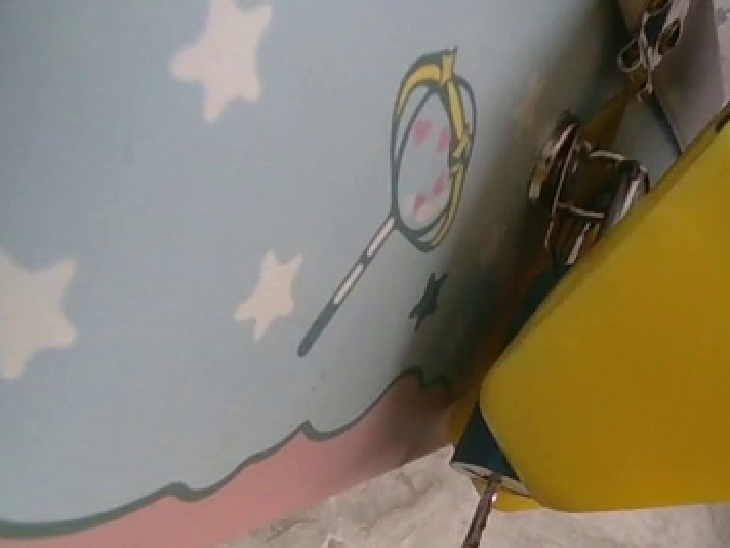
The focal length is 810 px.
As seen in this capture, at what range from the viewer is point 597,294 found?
6.6 cm

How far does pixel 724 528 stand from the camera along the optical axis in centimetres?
47.5

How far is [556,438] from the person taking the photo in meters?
0.072

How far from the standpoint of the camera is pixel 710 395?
6.2 cm

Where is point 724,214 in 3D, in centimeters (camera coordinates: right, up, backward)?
(2.7, 0.4, -5.8)

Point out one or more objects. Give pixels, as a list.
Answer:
- padlock (482, 446)

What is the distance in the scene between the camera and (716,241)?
0.059 meters

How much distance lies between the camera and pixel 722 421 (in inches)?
2.43

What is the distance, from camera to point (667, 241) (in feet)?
0.202

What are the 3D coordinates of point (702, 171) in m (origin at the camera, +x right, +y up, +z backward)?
(0.025, 0.008, -0.059)

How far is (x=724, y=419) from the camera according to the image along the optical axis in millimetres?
62
